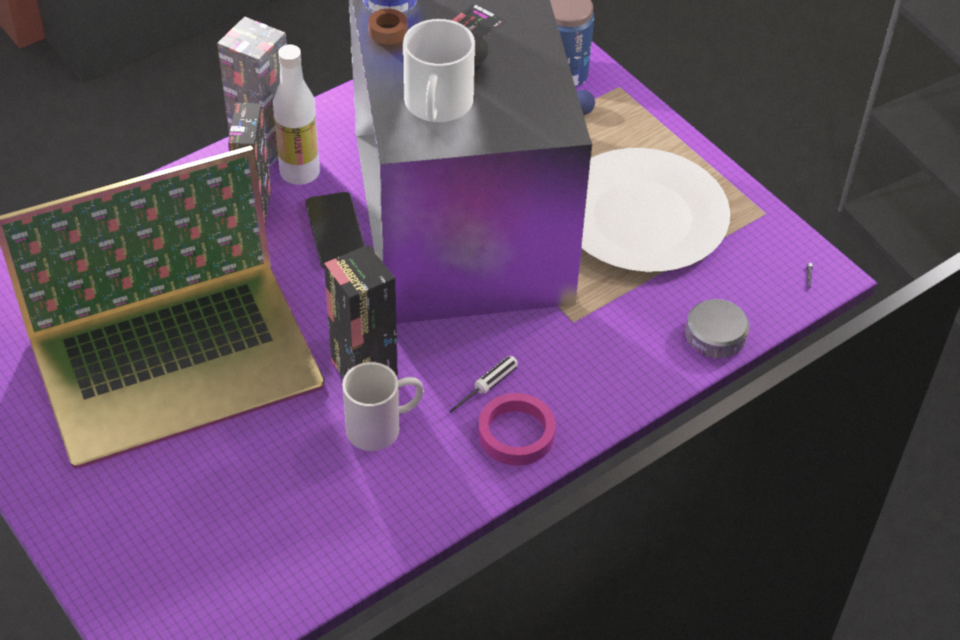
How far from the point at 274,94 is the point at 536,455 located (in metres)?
0.69

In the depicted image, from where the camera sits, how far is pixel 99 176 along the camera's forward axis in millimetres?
3732

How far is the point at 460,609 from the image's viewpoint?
1831 millimetres

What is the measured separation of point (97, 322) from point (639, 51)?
2.18m

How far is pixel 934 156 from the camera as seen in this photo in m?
3.39

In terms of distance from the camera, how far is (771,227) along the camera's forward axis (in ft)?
7.79

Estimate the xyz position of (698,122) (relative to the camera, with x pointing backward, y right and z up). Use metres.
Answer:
(-3.897, 0.529, 0.479)

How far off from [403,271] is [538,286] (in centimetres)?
19.6

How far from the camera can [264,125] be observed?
7.772 feet

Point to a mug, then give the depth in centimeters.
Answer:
(438, 82), 199.8 centimeters

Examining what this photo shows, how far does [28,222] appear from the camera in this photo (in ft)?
6.77

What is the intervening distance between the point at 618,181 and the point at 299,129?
48.3 cm

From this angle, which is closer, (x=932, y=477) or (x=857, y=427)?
(x=857, y=427)

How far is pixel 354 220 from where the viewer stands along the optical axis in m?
2.35

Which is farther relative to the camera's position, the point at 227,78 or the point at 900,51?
the point at 900,51

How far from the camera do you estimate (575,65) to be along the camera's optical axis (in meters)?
2.52

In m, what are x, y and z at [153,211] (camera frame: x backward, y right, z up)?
(-2.135, -0.433, 0.144)

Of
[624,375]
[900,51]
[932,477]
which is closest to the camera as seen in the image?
[624,375]
